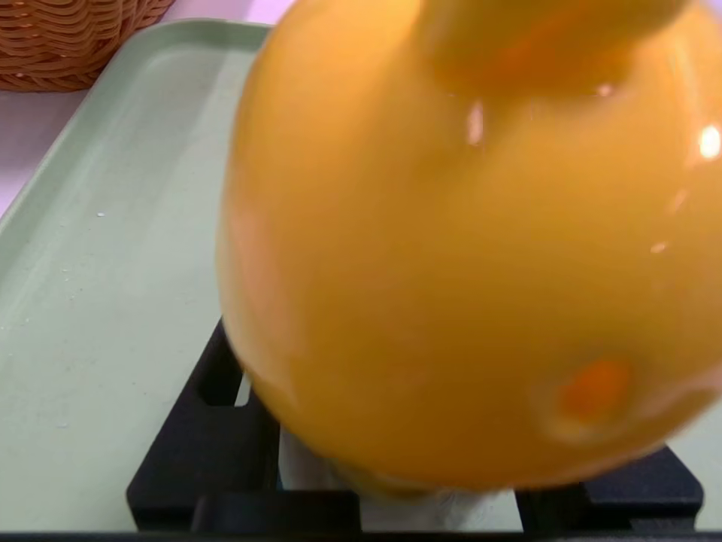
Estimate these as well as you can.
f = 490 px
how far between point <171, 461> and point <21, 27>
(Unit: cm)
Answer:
18.5
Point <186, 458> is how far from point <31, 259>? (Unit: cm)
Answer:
10.7
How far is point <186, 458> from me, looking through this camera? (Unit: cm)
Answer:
9.1
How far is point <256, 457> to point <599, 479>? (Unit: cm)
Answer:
6.5
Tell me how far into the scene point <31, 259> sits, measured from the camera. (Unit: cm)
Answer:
15.5
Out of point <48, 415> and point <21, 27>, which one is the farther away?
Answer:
point <21, 27>
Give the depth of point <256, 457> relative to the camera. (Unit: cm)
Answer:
9.3
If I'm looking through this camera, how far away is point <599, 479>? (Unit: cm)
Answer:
9.2
